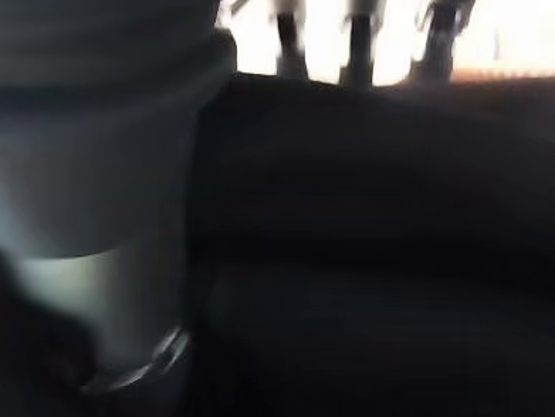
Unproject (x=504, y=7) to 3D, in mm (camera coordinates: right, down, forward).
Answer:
(339, -299, 639)

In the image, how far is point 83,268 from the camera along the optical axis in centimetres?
7.4

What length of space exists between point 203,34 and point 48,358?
2.42 inches

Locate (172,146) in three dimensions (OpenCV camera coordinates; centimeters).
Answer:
(-1.6, -1.0, 7.0)

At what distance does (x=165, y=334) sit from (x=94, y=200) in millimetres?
36

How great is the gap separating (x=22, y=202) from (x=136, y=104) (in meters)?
0.021

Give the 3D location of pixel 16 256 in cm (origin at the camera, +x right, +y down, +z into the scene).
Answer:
(-4.0, 0.7, 7.1)

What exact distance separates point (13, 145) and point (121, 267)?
0.094ft

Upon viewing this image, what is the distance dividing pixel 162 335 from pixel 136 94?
0.051 metres

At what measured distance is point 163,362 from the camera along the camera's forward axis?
93 millimetres

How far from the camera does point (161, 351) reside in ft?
0.302

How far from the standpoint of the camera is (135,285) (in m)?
0.081

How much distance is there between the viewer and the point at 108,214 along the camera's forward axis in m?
0.069

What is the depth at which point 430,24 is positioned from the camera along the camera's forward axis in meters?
0.143

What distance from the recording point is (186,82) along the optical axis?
0.207ft

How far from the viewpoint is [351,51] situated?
0.510ft

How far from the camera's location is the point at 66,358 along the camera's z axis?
0.084 m

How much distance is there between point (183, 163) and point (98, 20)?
0.093ft
